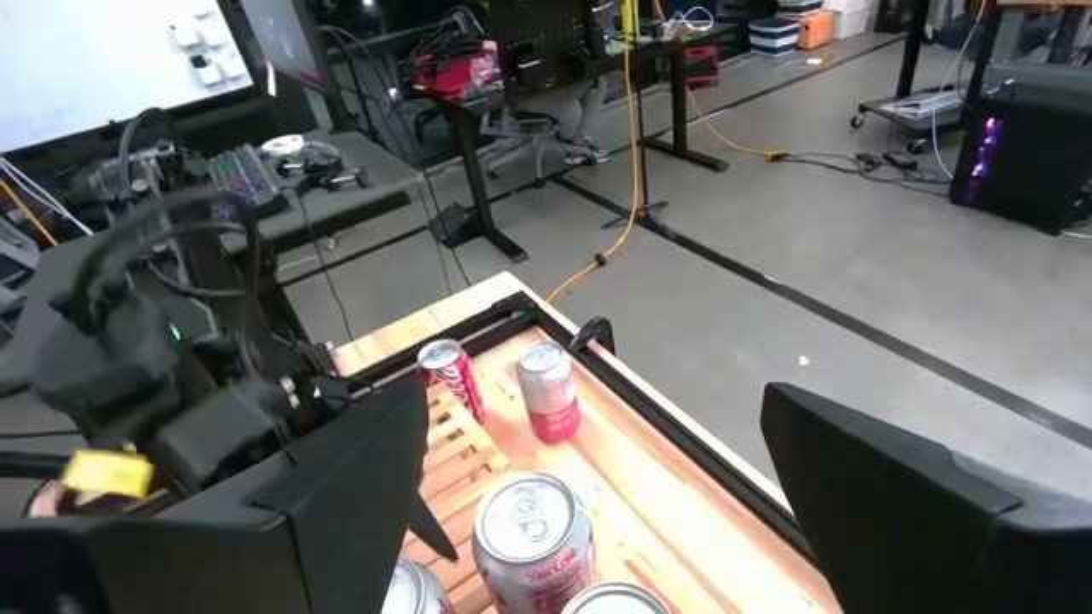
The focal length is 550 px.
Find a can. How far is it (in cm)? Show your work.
Pixel: (533, 522)
Opposite edges: (473, 543), (592, 543)
Apparent size = 592 − 473 = 119 px
Real size ≈ 6.1 cm
Distance from the camera = focal length × real size ÷ apparent size = 550 × 6.1 ÷ 119 = 28.2 cm
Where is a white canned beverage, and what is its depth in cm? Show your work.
Pixel: (548, 386)
Opposite edges: (524, 397), (574, 387)
Apparent size = √((574 − 524)² + (397 − 387)²) = 51 px
Real size ≈ 6.1 cm
Distance from the camera = focal length × real size ÷ apparent size = 550 × 6.1 ÷ 51 = 65.8 cm
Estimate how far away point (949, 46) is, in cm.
319.2
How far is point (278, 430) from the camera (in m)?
0.290
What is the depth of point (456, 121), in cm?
264.8
